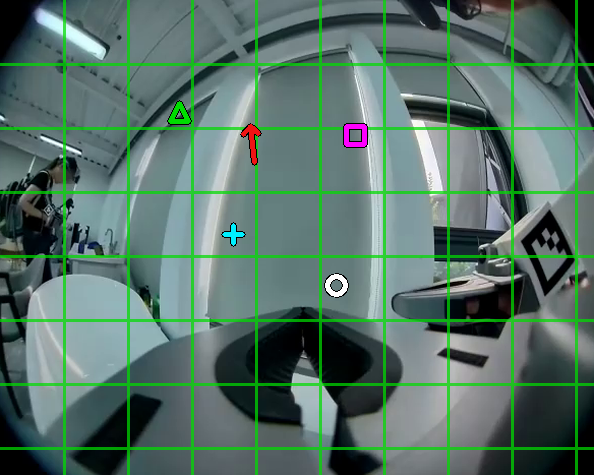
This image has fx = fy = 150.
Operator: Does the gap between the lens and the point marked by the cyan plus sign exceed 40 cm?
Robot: Yes
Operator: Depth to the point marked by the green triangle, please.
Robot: 123.7 cm
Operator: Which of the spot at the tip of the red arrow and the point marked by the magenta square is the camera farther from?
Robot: The spot at the tip of the red arrow
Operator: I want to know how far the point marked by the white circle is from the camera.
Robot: 53.6 cm
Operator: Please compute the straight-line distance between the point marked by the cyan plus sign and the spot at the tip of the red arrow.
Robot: 68.8 cm
